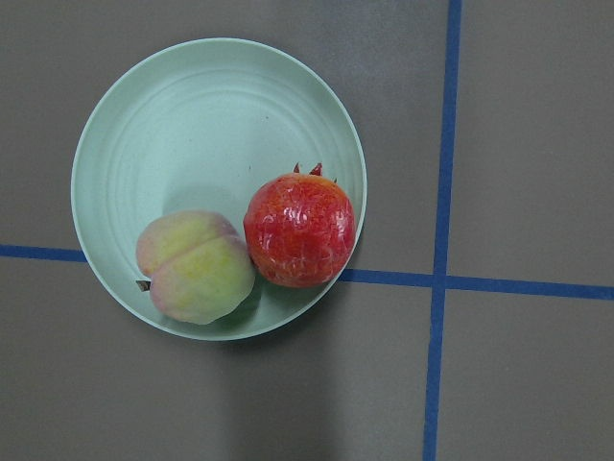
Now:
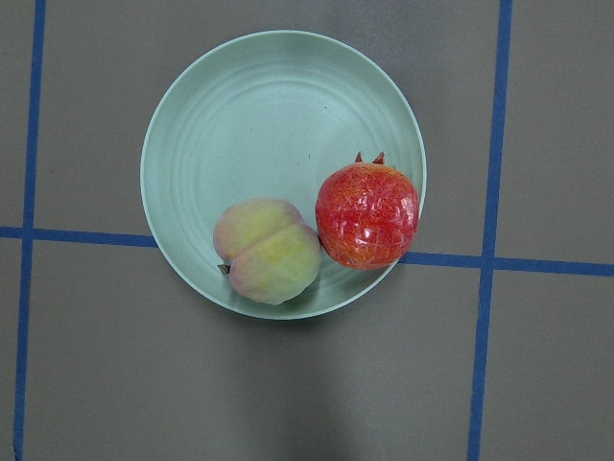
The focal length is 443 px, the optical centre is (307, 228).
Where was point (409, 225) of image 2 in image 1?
[338, 238]
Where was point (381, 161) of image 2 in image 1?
[318, 173]
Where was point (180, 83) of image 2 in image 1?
[116, 92]
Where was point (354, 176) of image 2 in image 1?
[281, 186]
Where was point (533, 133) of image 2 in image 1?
[486, 145]
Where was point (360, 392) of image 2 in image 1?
[302, 421]
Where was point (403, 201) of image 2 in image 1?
[332, 213]
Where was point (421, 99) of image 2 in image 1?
[368, 109]
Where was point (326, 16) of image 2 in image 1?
[270, 25]
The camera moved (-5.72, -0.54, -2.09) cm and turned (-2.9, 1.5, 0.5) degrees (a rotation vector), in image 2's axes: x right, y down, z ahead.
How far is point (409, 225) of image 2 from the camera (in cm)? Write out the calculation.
Match in image 1: (338, 238)
Lens distortion: small
With the camera's turn undone = (338, 238) rotated by (2.9, -1.5, -0.5) degrees = (326, 215)
Shift in x = 326 - 409 = -83 px
Pixels from centre = 326 - 307 = 19 px
Depth = (focal length * move right - pixels from centre * move ahead) / shift = (443 * (-5.72) - 19 * (-2.09)) / (-83) = (-2533.96 - (-39.71)) / (-83) = -2494.25 / (-83) = 30.1 cm
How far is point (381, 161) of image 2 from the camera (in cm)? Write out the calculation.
Match in image 1: (318, 173)
Lens distortion: small
With the camera's turn undone = (318, 173) rotated by (2.9, -1.5, -0.5) degrees = (306, 150)
Shift in x = 306 - 381 = -75 px
Pixels from centre = 306 - 307 = -1 px
Depth = (focal length * move right - pixels from centre * move ahead) / shift = (443 * (-5.72) - (-1) * (-2.09)) / (-75) = (-2533.96 - 2.09) / (-75) = -2536.05 / (-75) = 33.8 cm
